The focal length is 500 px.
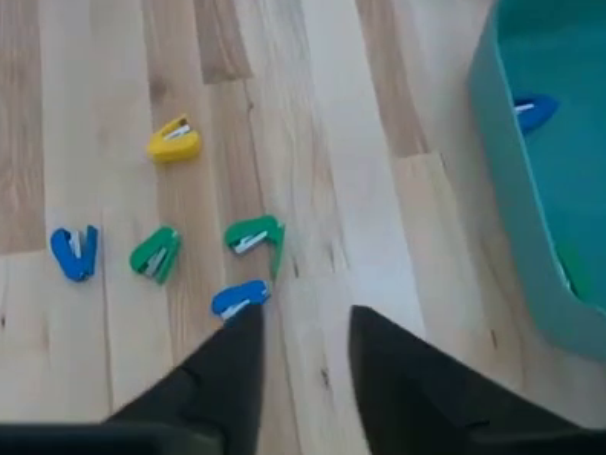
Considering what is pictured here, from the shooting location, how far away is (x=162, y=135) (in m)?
0.364

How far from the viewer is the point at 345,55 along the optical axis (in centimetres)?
40.0

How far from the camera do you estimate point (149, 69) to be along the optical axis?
0.393 m

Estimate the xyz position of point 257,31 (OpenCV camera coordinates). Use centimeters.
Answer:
(-3.7, -15.9, 40.5)

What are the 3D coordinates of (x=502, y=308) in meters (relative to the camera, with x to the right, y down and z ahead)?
(0.136, 0.056, 0.352)

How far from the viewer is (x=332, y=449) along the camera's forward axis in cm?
32.3

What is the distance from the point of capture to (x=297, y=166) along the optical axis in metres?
0.375

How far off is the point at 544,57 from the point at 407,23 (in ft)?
0.352

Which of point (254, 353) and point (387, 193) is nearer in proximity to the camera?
point (254, 353)

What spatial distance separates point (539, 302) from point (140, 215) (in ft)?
0.912

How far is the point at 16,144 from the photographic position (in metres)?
0.373

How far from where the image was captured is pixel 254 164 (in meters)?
0.374

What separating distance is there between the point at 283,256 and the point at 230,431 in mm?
295

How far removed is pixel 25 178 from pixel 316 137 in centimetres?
22.6

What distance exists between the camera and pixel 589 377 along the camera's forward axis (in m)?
0.341

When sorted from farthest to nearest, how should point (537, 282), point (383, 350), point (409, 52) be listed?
1. point (409, 52)
2. point (537, 282)
3. point (383, 350)

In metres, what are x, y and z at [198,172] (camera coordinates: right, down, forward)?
(-0.080, -0.042, 0.372)

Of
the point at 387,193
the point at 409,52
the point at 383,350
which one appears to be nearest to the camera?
the point at 383,350

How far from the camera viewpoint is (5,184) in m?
0.364

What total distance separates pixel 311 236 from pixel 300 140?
7.6cm

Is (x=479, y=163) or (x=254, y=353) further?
(x=479, y=163)

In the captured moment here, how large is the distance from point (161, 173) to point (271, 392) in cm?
17.9

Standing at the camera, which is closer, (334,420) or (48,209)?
(334,420)
